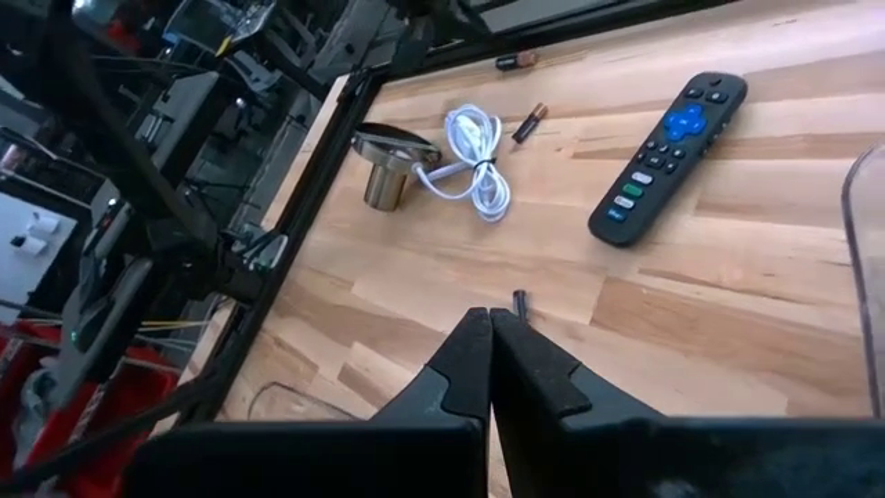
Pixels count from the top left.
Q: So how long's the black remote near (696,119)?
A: 14.1 cm.
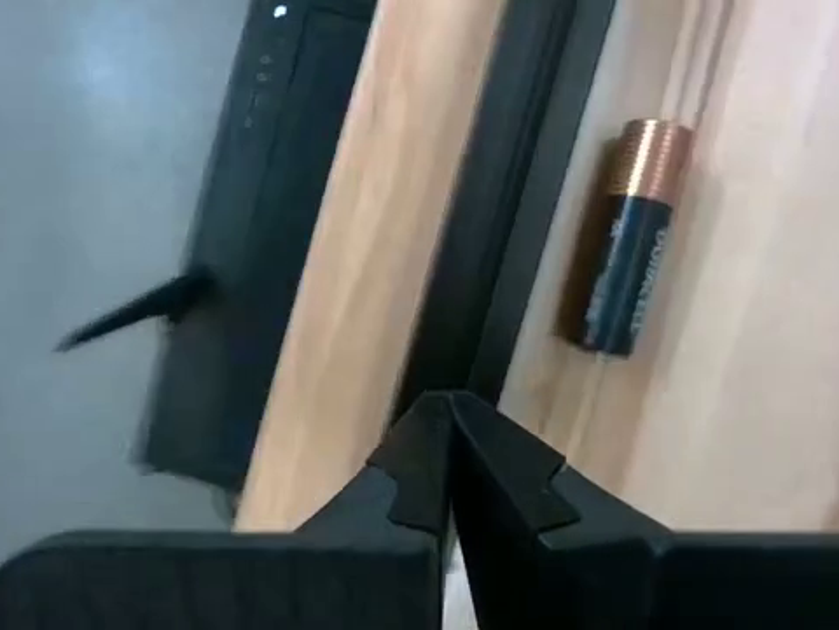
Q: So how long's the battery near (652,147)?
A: 4.9 cm.
